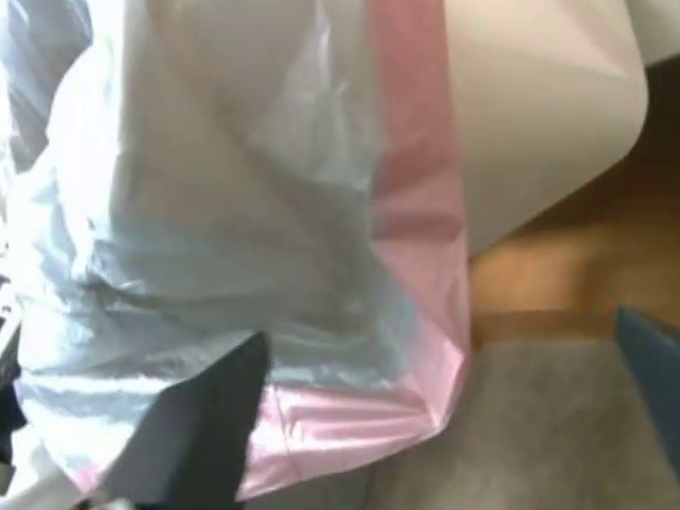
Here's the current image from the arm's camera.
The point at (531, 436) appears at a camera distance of 572 mm.
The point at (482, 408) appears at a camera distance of 645 mm.
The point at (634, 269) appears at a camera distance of 500 mm.
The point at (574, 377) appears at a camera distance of 562 mm.
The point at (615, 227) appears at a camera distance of 540 mm.
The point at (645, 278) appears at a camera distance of 485 mm.
